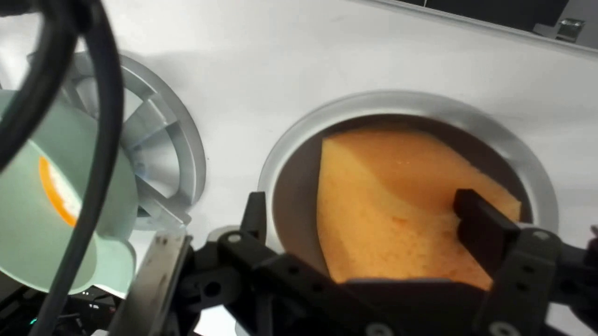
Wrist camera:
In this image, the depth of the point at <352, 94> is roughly 176 mm.
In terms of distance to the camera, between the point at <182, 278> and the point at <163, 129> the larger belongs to the point at <163, 129>.
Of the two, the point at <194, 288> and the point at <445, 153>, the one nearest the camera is the point at <194, 288>.
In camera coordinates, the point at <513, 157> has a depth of 164 mm.
